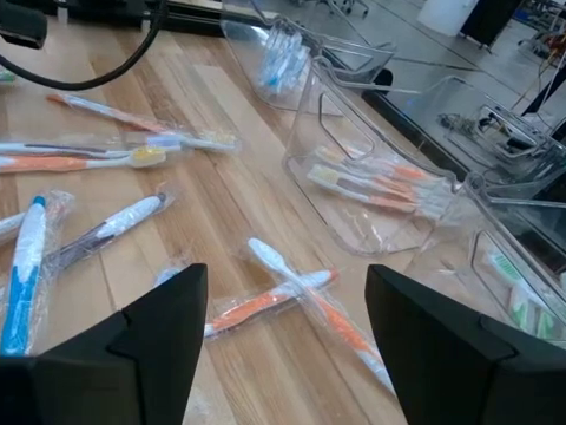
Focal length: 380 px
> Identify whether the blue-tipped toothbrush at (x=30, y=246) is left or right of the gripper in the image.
Left.
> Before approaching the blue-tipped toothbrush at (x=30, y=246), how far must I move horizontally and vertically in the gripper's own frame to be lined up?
Left by 13.8 cm; down by 3.9 cm.
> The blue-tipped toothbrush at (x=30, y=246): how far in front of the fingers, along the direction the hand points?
Around 10.3 cm.
